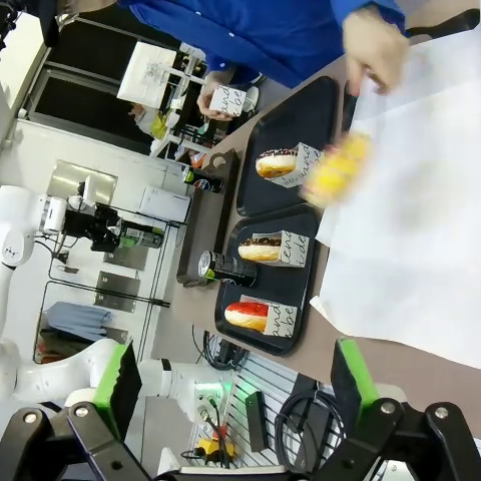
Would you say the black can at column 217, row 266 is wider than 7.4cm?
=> No
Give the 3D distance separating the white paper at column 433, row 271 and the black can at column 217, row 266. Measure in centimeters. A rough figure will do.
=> I get 41cm.
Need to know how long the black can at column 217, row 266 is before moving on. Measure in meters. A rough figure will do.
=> 0.12m end to end.
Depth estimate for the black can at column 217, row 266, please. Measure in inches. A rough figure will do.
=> I'd estimate 27in.
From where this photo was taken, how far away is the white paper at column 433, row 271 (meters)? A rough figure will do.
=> About 0.35m.
